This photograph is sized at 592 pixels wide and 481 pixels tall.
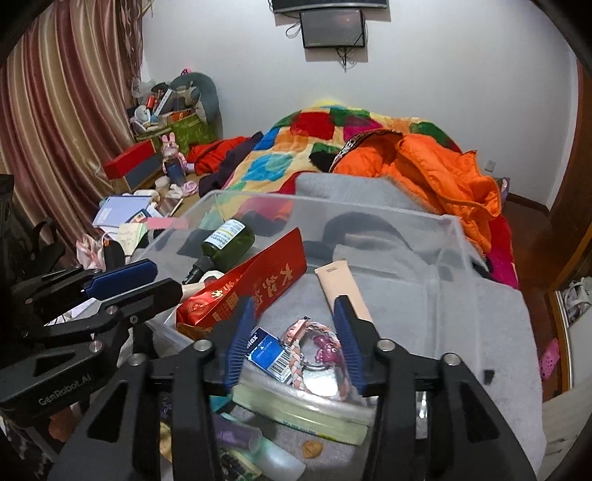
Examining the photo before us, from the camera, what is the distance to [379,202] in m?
0.337

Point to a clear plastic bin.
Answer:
[455,229]

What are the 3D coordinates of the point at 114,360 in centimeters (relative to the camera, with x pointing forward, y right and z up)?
(6.9, -7.8, -5.1)

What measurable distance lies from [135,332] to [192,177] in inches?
41.19

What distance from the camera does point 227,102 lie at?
59.76 inches

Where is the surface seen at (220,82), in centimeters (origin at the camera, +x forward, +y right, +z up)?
(139.9, -55.3, 127.8)

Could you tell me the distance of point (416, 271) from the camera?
20.1 cm

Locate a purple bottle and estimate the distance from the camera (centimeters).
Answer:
(236, 433), 9.5 centimeters

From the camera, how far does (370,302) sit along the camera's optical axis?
0.640 feet

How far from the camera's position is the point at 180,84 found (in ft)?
4.362

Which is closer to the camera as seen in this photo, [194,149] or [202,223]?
[202,223]

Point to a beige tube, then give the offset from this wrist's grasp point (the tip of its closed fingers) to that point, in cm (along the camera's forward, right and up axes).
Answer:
[340, 288], offset (7.1, 4.3, -0.2)

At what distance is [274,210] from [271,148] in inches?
20.84

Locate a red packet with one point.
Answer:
[251, 292]

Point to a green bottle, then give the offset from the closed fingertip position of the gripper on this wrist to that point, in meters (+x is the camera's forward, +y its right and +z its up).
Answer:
(225, 242), offset (0.099, -0.068, 0.040)

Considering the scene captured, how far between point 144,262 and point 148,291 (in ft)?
0.166

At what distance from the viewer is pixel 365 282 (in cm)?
21.1

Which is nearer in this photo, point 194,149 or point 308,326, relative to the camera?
point 308,326

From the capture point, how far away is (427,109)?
1.152 metres

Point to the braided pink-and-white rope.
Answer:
[299,355]

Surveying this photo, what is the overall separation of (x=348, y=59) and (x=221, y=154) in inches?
41.27

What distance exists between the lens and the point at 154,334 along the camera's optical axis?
186mm

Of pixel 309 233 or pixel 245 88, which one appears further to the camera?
pixel 245 88
